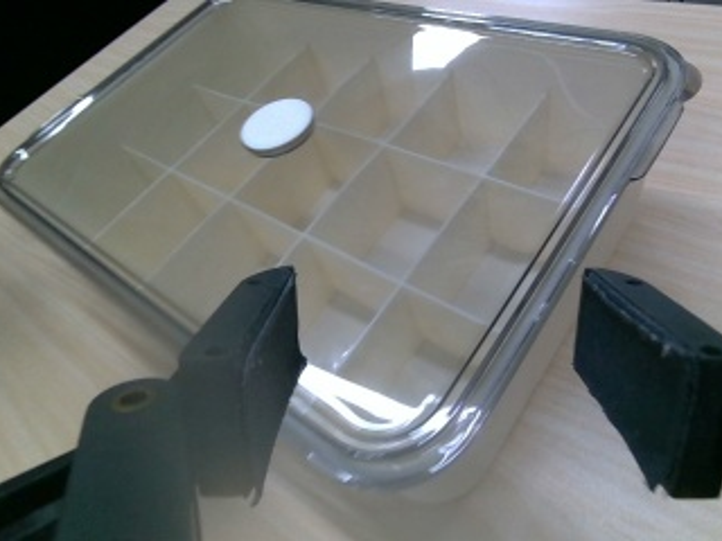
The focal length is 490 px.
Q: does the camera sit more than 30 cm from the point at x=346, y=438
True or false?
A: false
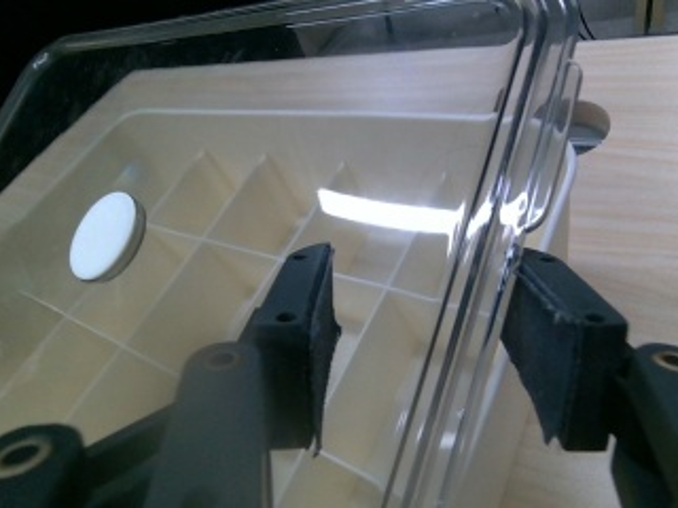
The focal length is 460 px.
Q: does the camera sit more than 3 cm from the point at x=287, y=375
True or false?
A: true
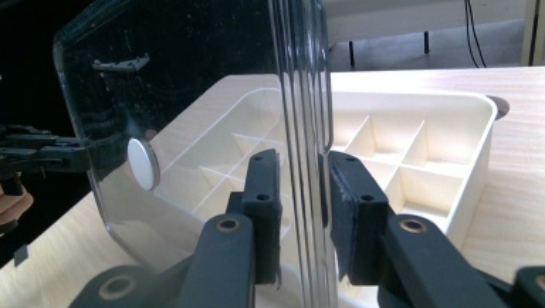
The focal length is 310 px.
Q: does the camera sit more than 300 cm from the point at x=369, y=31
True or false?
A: false
